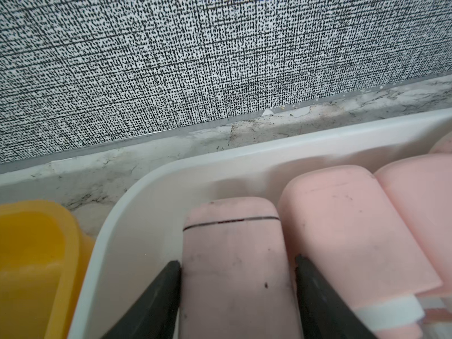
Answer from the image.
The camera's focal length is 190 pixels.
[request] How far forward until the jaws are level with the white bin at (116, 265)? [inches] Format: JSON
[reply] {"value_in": 0.4}
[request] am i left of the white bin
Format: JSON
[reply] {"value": false}
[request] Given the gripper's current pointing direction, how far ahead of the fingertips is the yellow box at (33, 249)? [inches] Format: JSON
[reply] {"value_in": 1.8}
